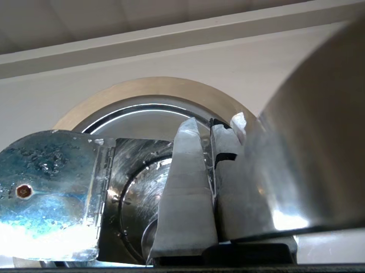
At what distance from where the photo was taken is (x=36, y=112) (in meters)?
0.310

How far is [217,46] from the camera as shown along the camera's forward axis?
317 mm

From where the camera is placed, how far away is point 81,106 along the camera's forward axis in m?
0.294

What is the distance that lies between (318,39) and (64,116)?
0.325 meters

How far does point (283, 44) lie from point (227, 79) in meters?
0.088

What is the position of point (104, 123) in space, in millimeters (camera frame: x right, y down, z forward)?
(-90, -15, 289)

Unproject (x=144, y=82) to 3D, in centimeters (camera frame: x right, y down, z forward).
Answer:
(-4.7, -6.6, 30.2)

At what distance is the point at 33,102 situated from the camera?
0.315 metres

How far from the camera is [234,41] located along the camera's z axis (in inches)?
12.47

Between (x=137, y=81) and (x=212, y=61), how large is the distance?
97 mm

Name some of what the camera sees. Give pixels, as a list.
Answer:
- ladle handle (340, 133)
- lid (37, 182)

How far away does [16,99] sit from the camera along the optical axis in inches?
12.57

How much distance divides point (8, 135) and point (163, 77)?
204 mm

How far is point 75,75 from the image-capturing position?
32.3 cm

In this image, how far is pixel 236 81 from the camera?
29.9 cm
